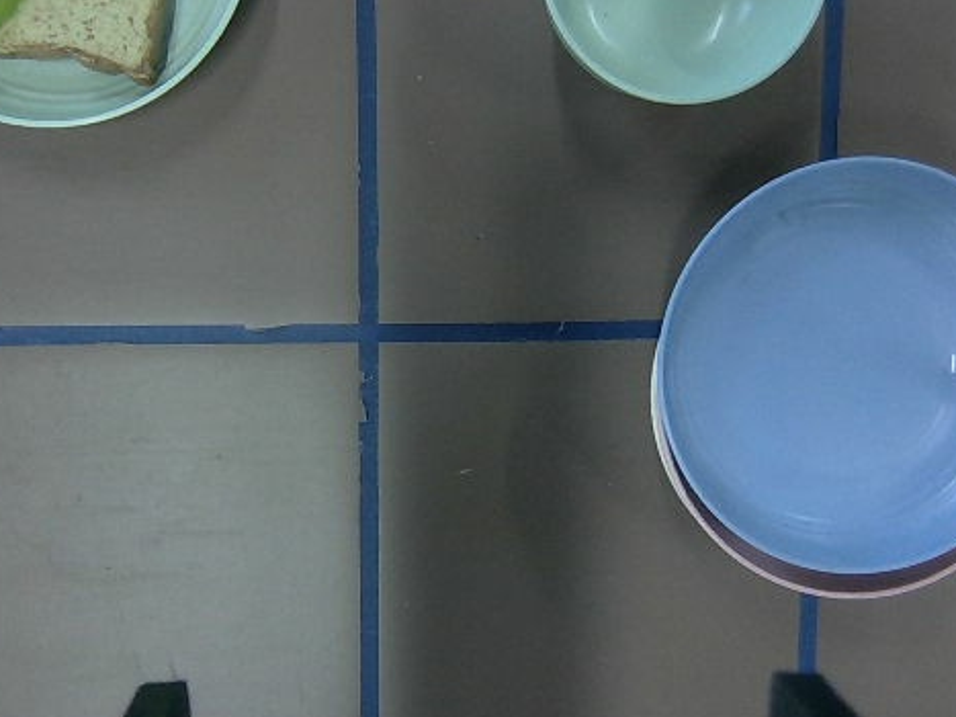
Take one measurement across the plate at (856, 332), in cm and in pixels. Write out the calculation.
Actual size ≈ 21.1 cm
Edges: (854, 158), (854, 572)
Size in pixels = 572 − 158 = 414 px
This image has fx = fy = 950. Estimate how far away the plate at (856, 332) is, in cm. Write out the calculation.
Distance from the camera = focal length × actual size ÷ size in pixels = 950 × 21.1 ÷ 414 = 48.4 cm
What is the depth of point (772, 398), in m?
0.504
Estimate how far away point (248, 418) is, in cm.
50.0
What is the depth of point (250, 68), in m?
0.484
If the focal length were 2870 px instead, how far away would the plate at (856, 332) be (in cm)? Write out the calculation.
Distance from the camera = focal length × actual size ÷ size in pixels = 2870 × 21.1 ÷ 414 = 146.3 cm
